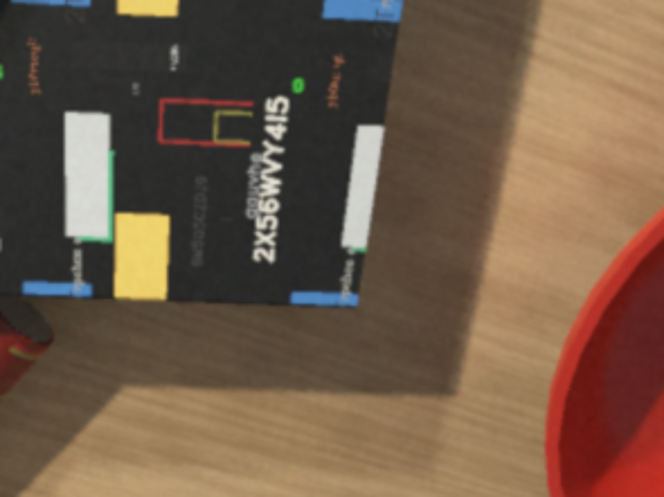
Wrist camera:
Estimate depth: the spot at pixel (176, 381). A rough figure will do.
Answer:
Close to 19 centimetres.
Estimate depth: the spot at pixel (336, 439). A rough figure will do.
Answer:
Close to 20 centimetres.
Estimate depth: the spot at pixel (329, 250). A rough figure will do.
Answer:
Close to 15 centimetres.
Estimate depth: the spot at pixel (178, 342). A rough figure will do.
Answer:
Close to 19 centimetres.
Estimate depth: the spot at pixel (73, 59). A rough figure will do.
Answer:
Close to 13 centimetres.
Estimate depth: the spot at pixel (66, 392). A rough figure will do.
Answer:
Close to 18 centimetres.
